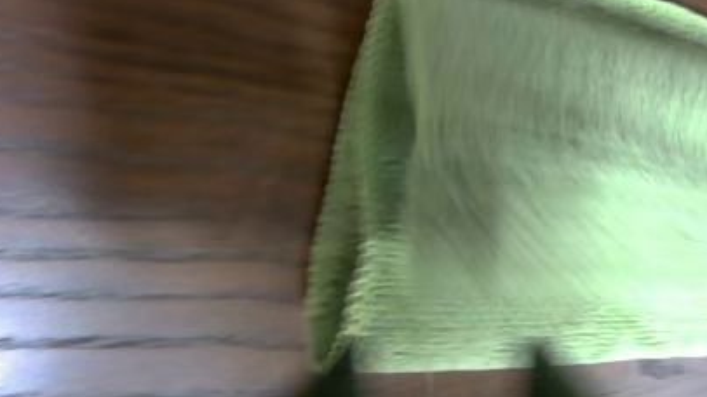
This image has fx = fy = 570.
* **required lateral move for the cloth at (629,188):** Right.
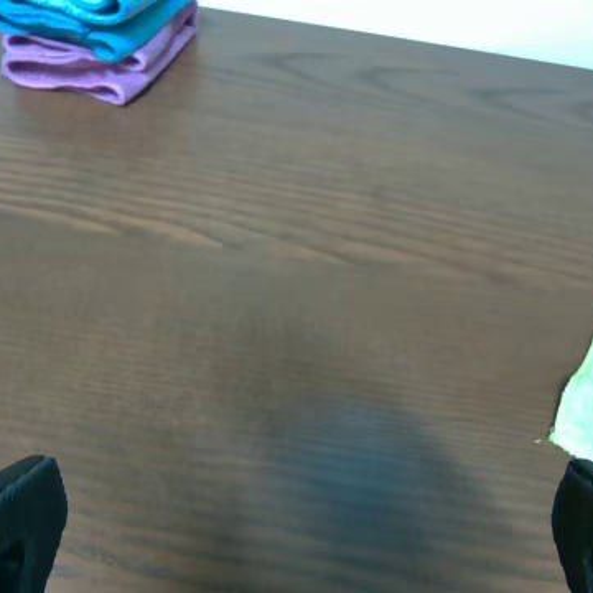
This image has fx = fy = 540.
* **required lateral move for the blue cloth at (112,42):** Left.
